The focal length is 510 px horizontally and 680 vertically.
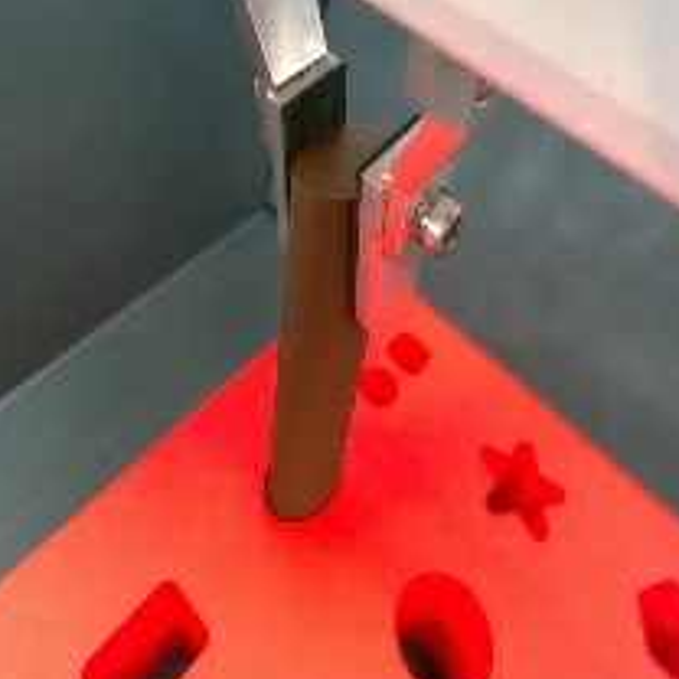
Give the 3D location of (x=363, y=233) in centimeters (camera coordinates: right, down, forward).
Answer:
(0.6, -1.9, 12.1)

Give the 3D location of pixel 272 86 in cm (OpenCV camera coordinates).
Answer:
(-1.6, -4.6, 12.5)

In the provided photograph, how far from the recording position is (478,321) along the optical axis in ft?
1.060

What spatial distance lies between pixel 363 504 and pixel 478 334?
0.152 metres

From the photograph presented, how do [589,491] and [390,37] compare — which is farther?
[390,37]

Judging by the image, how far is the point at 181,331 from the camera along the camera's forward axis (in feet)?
0.986

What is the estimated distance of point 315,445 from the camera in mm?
169

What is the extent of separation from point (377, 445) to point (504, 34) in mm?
158

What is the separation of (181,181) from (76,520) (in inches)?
7.14

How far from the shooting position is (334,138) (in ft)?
0.435

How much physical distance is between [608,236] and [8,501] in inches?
13.05

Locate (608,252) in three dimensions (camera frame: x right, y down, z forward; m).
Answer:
(0.155, -0.037, 0.298)

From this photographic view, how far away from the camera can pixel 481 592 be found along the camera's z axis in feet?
0.620

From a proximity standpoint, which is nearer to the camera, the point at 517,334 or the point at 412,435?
the point at 412,435

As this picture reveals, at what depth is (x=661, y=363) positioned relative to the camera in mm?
284

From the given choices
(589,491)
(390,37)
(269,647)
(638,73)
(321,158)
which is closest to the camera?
(638,73)

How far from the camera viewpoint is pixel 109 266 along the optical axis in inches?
11.27

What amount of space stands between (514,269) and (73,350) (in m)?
0.262

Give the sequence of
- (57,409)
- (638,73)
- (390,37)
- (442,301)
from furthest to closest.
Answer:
(390,37) → (442,301) → (57,409) → (638,73)

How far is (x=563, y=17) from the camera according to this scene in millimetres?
70

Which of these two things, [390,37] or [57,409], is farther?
[390,37]

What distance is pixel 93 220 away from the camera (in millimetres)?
271

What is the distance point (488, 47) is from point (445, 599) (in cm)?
16.1
